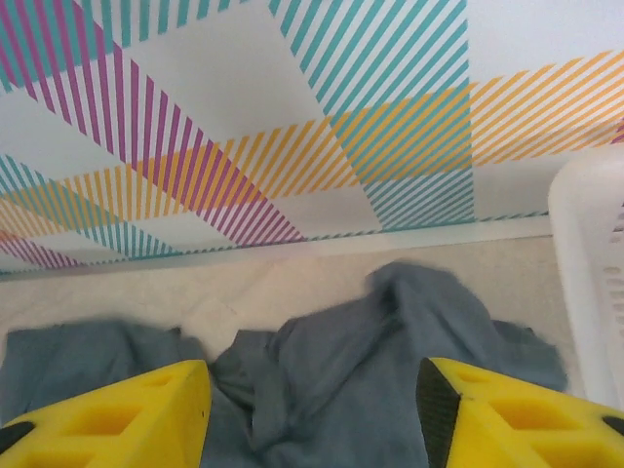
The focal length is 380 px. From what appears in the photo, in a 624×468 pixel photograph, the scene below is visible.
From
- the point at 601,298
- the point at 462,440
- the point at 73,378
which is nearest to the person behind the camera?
the point at 462,440

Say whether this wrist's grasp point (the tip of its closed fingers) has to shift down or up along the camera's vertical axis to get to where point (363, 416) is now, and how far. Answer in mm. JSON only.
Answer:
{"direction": "down", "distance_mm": 118}

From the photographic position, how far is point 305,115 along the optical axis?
25.0cm

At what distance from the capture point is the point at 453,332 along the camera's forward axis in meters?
0.305

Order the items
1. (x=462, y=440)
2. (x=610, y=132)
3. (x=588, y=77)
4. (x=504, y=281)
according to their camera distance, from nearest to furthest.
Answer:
(x=462, y=440) → (x=588, y=77) → (x=610, y=132) → (x=504, y=281)

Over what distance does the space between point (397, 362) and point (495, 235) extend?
0.147 metres

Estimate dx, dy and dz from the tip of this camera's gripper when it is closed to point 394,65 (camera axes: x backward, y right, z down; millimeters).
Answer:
(-118, 46, -129)

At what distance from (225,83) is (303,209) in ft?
0.529

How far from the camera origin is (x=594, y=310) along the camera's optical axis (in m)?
0.209

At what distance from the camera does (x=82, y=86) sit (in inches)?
9.32

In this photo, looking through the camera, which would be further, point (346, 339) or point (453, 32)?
point (346, 339)

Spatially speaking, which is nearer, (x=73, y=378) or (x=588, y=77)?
(x=588, y=77)

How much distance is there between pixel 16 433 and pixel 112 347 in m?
0.424

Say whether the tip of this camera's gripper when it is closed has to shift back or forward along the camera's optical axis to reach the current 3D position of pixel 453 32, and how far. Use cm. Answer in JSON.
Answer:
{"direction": "forward", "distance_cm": 9.7}

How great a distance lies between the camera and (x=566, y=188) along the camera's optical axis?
23.6 cm

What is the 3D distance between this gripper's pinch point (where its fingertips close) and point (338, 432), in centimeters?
27.0

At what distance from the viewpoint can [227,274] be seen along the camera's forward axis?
17.20 inches

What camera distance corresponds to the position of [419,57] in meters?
0.204

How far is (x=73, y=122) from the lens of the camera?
0.269 m

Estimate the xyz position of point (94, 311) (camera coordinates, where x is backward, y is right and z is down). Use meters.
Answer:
(-0.495, -0.278, 0.099)

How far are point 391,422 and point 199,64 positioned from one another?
29.9 cm

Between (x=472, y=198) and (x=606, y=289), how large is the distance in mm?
119

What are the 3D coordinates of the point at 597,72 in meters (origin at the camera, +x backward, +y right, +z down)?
(-0.207, 0.158, -0.089)

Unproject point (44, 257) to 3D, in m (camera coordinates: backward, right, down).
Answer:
(-0.543, -0.376, 0.032)

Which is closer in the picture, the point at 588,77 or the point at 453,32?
the point at 453,32

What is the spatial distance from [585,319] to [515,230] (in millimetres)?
152

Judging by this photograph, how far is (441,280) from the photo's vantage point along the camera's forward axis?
0.314 meters
